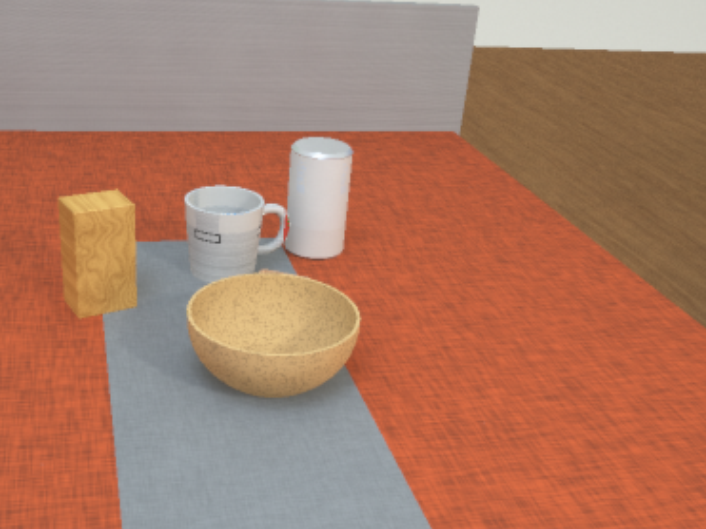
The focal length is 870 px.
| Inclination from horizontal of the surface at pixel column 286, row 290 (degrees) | 82 |
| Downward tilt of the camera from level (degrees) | 25 |
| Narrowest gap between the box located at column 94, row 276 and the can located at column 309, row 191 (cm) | 19.8 |
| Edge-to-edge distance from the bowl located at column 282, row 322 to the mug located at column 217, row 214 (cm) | 8.8 |
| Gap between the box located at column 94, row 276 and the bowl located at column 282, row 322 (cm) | 9.2 |
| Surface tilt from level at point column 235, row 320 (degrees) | 56 |
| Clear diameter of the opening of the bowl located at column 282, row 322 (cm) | 13.8 |
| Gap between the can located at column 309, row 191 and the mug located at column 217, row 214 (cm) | 1.8 |
